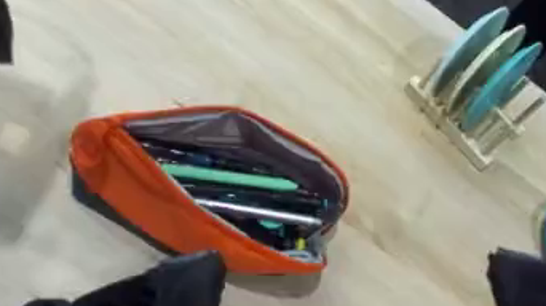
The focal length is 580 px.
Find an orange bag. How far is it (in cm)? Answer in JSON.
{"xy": [125, 185], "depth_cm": 45.1}
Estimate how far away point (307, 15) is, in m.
0.640
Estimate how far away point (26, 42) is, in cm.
52.1
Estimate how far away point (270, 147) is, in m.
0.480
